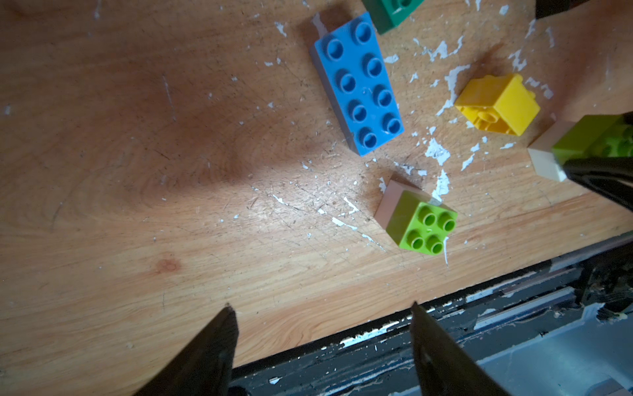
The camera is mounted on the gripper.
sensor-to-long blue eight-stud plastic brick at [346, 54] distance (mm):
116
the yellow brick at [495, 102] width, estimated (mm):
43
